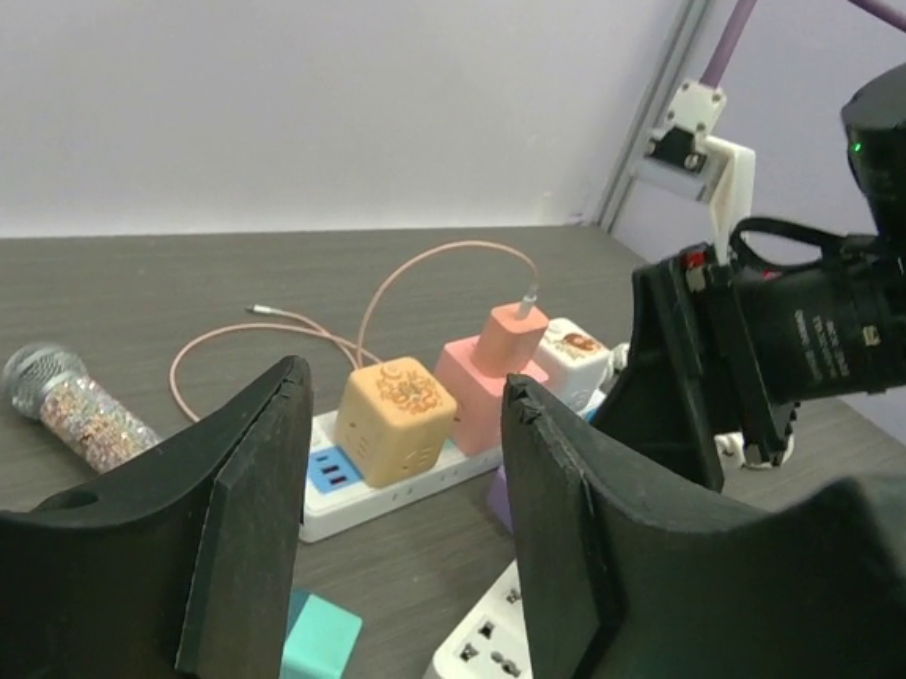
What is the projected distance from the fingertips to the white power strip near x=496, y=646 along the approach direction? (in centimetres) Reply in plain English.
Ignoring sideways offset, the white power strip near x=496, y=646 is ahead of the fingertips along the gripper's pointing direction by 1.0 centimeters.
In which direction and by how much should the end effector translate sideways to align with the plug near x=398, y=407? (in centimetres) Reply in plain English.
Laterally, the plug near x=398, y=407 lies away from the gripper tips by 0.9 centimeters left.
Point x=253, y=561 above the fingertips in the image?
No.
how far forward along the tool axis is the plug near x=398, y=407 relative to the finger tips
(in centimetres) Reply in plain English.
The remaining forward travel before the fingers are even with the plug near x=398, y=407 is 13.7 centimeters.
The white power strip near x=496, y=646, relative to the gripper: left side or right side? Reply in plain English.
With respect to the fingers, the white power strip near x=496, y=646 is located on the right.
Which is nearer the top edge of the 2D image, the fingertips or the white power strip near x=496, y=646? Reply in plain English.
The fingertips are nearer the top of the 2D image than the white power strip near x=496, y=646.
